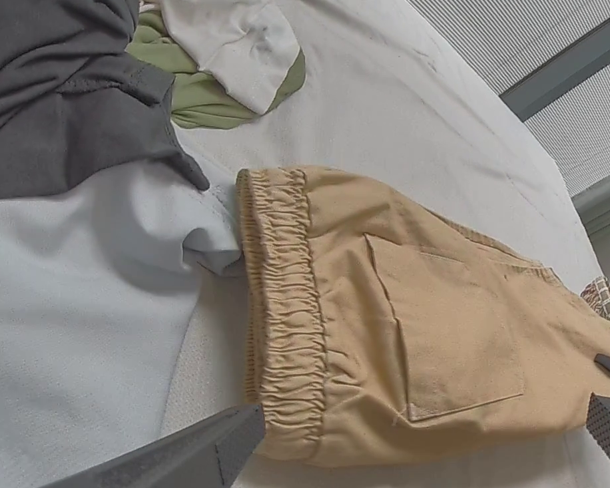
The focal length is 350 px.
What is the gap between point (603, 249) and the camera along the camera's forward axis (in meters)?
1.53

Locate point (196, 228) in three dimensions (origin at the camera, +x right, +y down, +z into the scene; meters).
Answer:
(-0.052, -0.007, 0.168)

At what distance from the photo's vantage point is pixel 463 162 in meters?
0.47

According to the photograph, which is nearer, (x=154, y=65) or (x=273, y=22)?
(x=154, y=65)

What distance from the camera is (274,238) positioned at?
0.18 meters

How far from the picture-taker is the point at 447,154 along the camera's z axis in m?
0.45

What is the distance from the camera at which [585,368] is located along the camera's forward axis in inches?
10.84

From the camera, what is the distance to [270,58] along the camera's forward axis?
282 millimetres

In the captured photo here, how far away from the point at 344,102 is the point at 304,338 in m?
0.28

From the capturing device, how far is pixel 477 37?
3.436 ft

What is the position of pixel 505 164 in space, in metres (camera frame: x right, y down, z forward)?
(0.413, -0.173, 0.631)

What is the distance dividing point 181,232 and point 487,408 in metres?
0.20

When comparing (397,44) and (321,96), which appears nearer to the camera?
(321,96)

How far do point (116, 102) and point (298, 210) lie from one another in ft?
0.36

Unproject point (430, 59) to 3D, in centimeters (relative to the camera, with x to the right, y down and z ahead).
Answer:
(25.3, -40.8, 66.0)

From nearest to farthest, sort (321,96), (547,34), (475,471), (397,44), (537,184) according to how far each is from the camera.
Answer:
1. (475,471)
2. (321,96)
3. (397,44)
4. (537,184)
5. (547,34)

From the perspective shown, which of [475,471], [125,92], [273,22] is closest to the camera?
[125,92]

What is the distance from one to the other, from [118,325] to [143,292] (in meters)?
0.02

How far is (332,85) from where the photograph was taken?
355mm

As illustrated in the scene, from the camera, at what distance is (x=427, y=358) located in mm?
182

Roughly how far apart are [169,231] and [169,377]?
0.06m

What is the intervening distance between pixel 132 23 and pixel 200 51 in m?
0.06

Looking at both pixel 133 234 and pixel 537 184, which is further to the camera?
pixel 537 184
